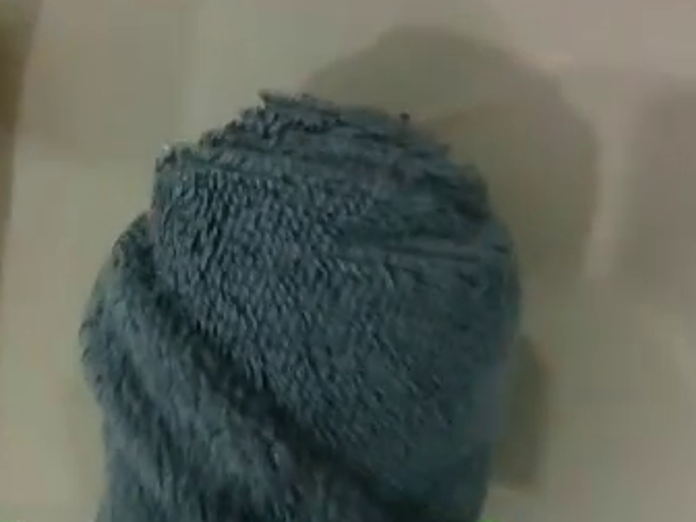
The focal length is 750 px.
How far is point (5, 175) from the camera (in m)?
0.20
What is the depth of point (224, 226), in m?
0.10
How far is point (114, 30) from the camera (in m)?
0.18
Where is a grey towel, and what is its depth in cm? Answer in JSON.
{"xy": [301, 411], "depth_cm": 10.4}
